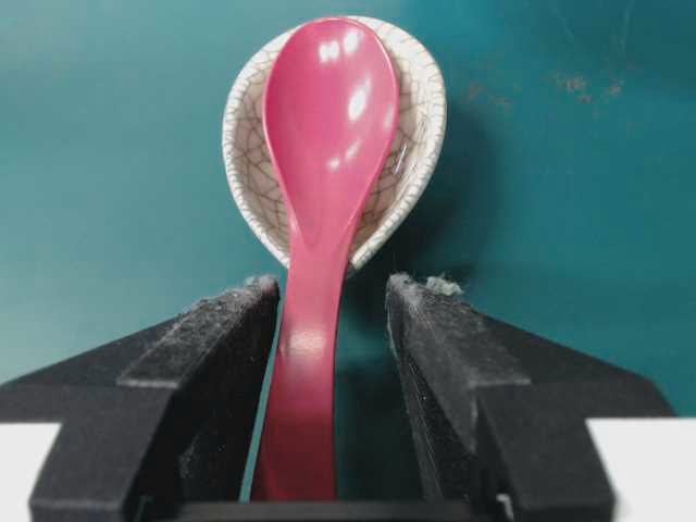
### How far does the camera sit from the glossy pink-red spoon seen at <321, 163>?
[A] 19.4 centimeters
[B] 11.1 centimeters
A

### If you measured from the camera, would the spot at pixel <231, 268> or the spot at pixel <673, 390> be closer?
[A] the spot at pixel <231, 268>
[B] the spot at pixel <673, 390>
B

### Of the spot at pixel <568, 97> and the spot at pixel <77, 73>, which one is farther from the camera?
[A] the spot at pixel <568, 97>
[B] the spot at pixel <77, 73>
B

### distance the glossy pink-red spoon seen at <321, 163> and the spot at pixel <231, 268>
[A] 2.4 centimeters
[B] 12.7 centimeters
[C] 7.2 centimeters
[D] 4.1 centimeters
D

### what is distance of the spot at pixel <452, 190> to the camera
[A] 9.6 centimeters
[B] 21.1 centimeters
B

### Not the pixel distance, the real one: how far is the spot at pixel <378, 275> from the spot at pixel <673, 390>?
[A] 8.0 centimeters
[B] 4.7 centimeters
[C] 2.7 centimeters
A

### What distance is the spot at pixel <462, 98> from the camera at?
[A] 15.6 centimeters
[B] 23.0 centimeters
B

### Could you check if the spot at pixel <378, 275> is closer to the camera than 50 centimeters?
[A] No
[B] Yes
B

